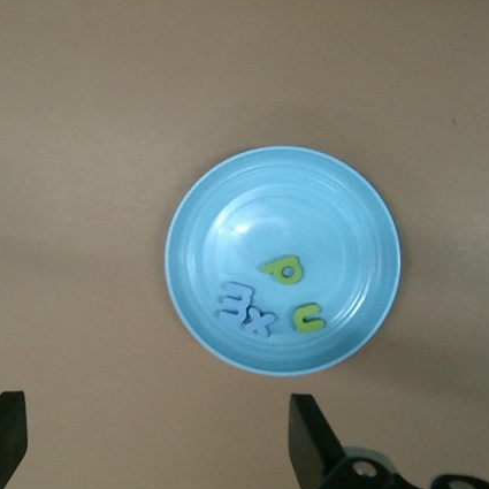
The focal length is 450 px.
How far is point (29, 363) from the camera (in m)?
0.469
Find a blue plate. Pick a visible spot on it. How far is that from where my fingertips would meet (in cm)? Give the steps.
Where the fingertips would meet: at (157, 418), depth ≈ 16.4 cm
Blue plate: at (282, 242), depth ≈ 40.2 cm
Forward = object depth - fingertip depth = 40.2 - 16.4 = 23.8 cm
Right of the fingertips ≈ 9.8 cm
Down from the fingertips ≈ -6.9 cm
Straight-line distance = √(forward² + right² + down²) = √(23.8² + 9.8² + (-6.9)²) = 26.6 cm
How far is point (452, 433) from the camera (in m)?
0.390
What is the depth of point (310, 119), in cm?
39.3
